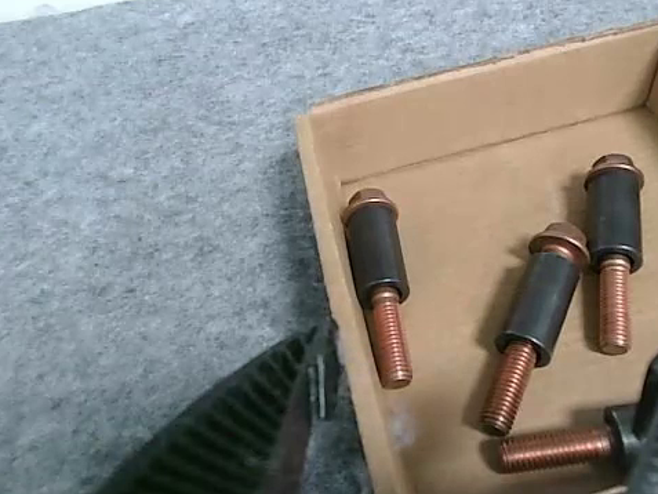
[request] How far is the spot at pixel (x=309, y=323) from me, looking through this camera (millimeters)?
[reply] 221 millimeters
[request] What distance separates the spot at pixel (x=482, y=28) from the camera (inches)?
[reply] 12.4 inches
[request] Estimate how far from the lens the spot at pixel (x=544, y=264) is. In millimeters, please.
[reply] 197 millimeters
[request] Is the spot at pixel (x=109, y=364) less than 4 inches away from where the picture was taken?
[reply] no
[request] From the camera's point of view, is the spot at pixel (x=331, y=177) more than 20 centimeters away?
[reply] yes
